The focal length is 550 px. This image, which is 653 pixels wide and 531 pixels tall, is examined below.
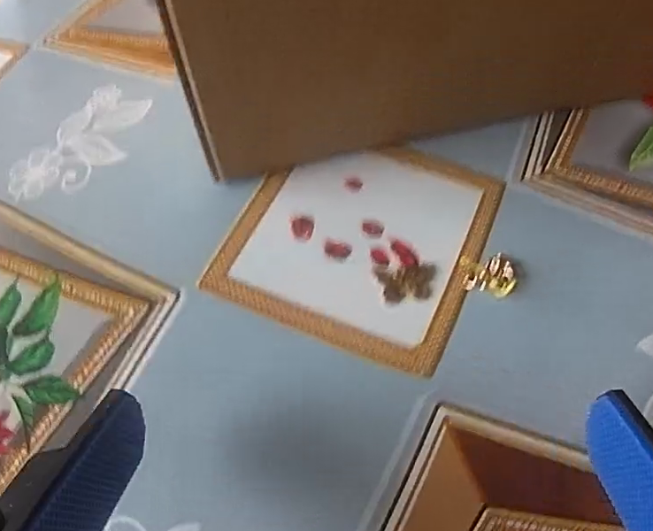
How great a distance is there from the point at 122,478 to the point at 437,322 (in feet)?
0.280

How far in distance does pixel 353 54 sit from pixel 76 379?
0.112 meters

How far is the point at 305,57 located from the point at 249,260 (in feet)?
0.188

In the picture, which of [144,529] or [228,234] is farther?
[228,234]

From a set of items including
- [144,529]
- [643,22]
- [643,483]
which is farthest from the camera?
[643,22]

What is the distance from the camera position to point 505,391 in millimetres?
128

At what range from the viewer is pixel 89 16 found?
0.215 metres

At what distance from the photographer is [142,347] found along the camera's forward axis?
0.139 m

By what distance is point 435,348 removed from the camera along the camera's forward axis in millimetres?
135

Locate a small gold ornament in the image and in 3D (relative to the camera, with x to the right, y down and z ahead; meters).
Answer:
[492, 273], at (0.045, 0.002, 0.143)

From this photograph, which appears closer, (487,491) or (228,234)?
(487,491)

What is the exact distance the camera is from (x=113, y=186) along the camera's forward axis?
0.165m

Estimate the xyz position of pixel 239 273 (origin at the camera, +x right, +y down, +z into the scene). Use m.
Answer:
(-0.024, 0.002, 0.148)

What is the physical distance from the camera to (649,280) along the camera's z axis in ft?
0.457

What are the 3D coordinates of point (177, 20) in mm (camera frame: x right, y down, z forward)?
(-34, -54, 109)

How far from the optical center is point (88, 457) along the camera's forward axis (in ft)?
0.286

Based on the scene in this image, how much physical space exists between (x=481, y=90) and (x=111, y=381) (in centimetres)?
13.4

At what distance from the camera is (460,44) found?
13.3cm
